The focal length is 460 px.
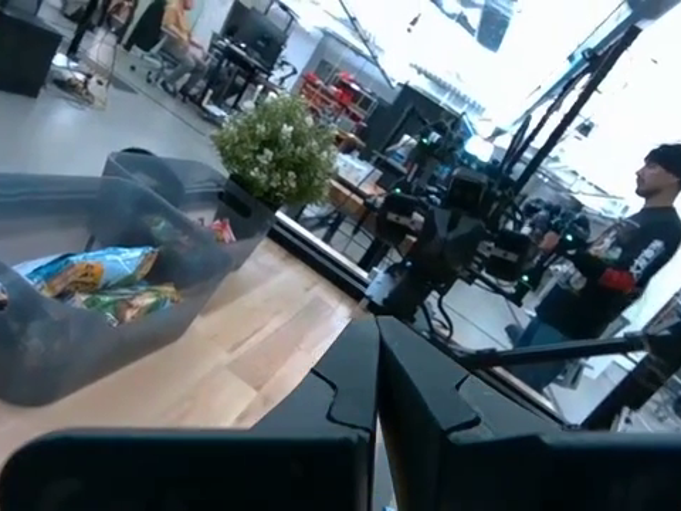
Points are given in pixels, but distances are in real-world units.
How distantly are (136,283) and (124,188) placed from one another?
95 millimetres

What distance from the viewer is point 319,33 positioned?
4523 mm

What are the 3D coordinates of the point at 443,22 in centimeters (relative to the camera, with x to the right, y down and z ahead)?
(102.3, -232.5, 457.0)

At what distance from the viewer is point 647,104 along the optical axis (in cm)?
406.7

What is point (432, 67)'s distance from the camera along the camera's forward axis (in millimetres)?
4625

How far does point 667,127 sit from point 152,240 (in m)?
4.92

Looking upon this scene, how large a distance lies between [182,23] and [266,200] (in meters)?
4.69

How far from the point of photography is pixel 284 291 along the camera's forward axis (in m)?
0.66

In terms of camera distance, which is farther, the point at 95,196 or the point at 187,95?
the point at 187,95

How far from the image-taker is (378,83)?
4.54 m

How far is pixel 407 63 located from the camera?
466.2 cm

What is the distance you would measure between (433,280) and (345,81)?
13.669ft

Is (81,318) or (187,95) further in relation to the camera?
(187,95)

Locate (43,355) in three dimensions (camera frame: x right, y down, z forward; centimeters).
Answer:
(-17.1, 5.8, 26.1)

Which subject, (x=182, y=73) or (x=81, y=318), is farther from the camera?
(x=182, y=73)

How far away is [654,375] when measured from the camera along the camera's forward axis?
2.370 ft

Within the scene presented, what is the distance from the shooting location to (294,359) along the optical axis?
510 millimetres

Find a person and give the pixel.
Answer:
(643, 256)
